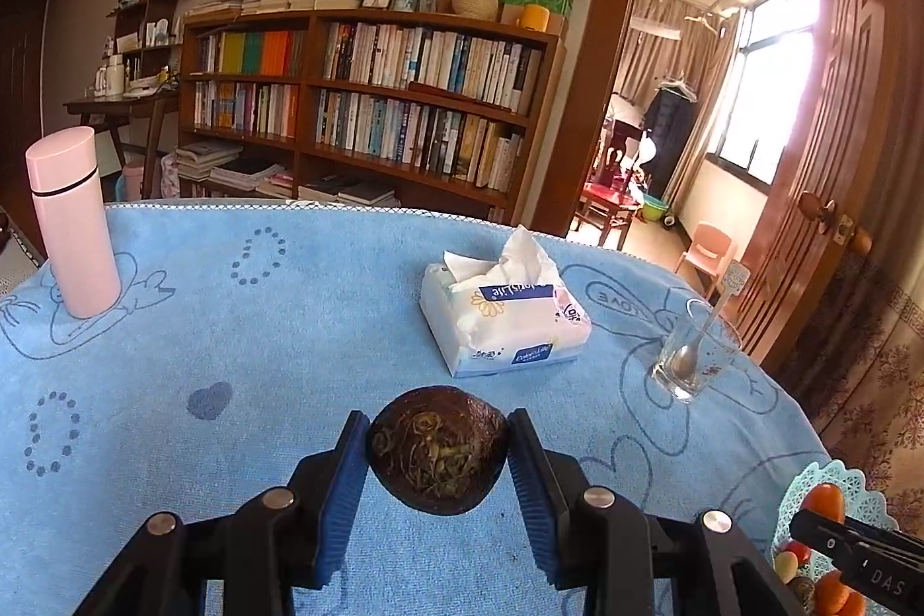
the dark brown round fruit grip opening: 3.9 centimetres
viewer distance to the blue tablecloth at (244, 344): 28.4 centimetres
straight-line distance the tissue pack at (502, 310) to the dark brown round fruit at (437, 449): 21.0 centimetres
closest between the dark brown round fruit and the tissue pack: The dark brown round fruit
